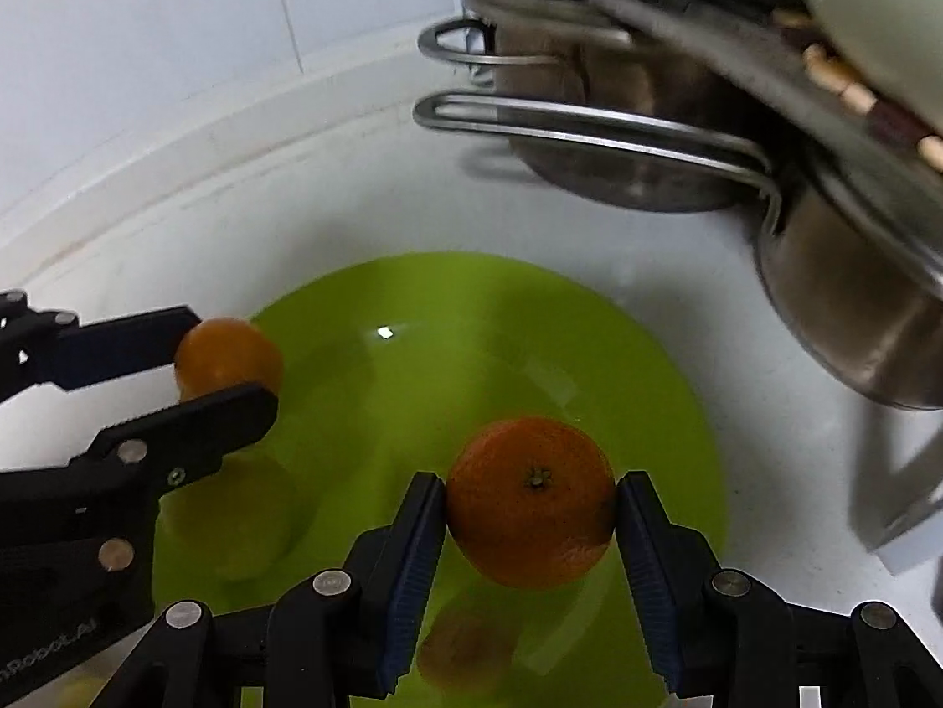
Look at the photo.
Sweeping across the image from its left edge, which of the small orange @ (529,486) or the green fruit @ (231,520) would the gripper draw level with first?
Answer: the green fruit
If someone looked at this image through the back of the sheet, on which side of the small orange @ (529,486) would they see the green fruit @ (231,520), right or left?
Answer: right
